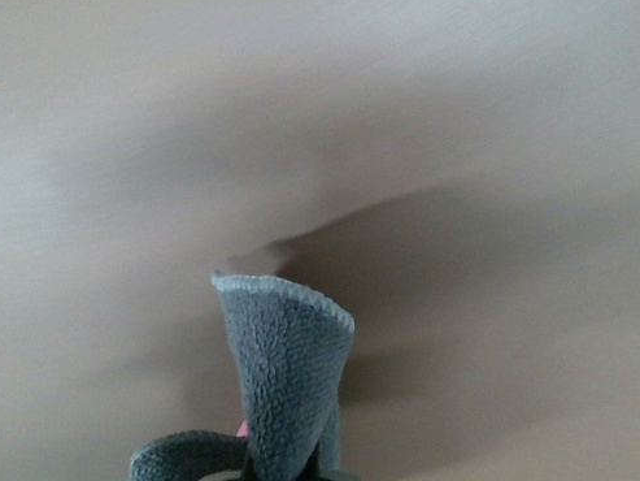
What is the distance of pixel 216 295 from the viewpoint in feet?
0.672

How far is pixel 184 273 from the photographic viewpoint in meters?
0.204

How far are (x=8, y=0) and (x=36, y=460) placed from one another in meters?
0.215

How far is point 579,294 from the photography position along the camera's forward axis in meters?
0.182

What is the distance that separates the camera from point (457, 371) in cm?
19.9

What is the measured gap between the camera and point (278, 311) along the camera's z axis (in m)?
0.124

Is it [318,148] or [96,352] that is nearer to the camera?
[318,148]

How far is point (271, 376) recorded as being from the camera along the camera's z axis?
0.406 feet

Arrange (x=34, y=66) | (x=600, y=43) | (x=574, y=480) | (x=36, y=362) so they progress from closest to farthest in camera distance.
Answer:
(x=600, y=43), (x=34, y=66), (x=574, y=480), (x=36, y=362)

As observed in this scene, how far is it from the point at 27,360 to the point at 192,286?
0.097 metres

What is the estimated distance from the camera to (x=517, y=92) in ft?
0.537

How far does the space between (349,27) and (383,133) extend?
0.035m

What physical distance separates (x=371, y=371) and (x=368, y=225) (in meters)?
0.062

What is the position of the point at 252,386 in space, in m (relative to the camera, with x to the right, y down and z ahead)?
(-0.017, 0.037, 0.125)

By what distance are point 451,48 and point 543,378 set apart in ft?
0.422

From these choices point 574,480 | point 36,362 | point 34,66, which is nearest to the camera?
point 34,66

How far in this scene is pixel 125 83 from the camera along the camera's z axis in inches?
7.19

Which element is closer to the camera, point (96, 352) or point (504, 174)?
point (504, 174)

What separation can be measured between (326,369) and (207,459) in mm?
57

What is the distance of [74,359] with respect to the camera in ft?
0.747

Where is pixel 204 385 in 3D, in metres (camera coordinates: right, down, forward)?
(-0.051, 0.065, 0.221)

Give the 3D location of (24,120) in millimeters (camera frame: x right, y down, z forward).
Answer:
(-113, -46, 193)

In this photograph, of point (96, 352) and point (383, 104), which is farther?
point (96, 352)
